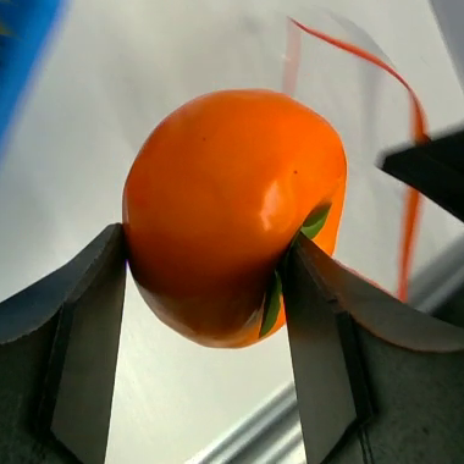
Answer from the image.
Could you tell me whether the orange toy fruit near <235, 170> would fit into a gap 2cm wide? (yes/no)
No.

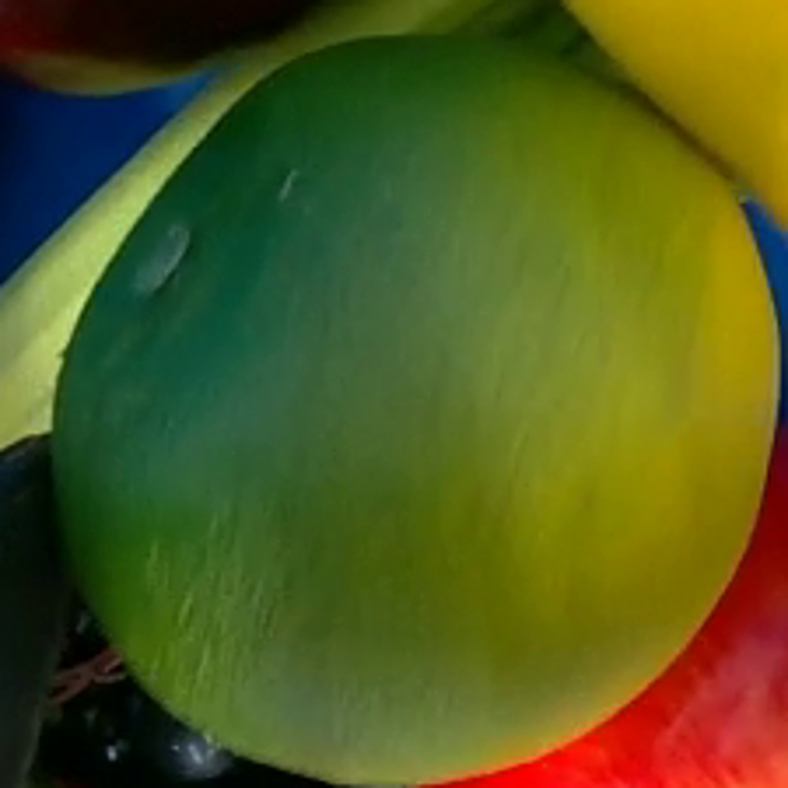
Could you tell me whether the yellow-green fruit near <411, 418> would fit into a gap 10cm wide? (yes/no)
Yes.

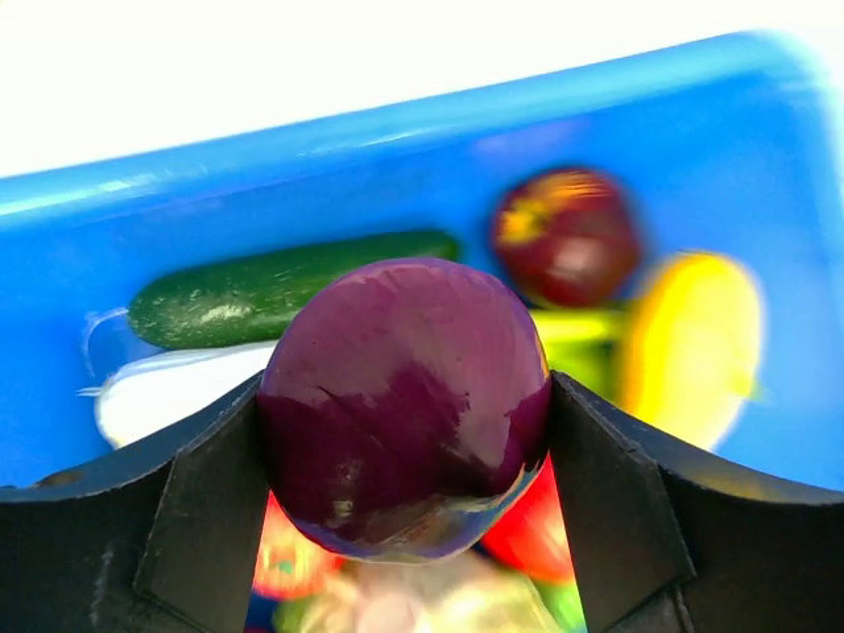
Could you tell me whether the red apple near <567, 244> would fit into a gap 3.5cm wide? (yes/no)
No.

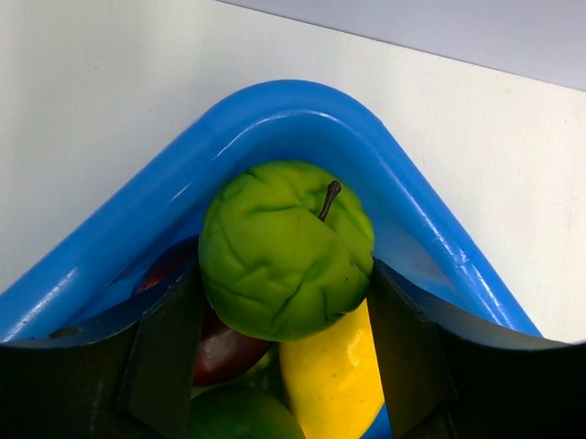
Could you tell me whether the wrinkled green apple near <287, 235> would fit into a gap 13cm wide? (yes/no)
Yes.

